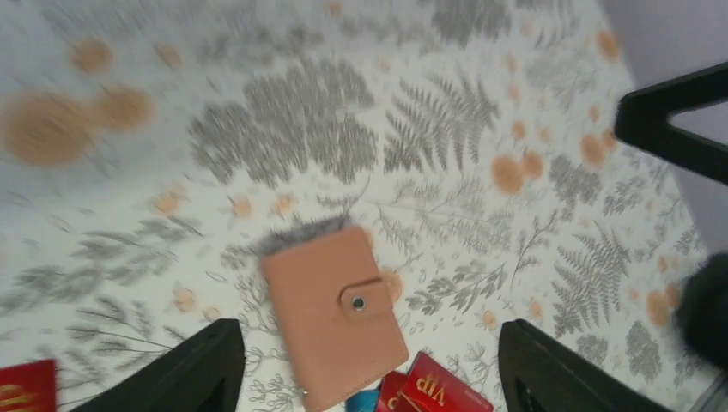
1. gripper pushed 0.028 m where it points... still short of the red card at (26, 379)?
Yes.
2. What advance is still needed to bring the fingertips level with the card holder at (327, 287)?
That'd be 0.134 m.
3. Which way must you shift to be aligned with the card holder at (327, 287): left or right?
Pretty sure it's left.
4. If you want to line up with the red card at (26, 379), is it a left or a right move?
That's left.
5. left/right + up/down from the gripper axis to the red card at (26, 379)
Move the gripper 0.181 m left and 0.094 m down.
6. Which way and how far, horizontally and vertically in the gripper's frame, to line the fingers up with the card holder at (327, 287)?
It's 0.030 m left and 0.086 m down.
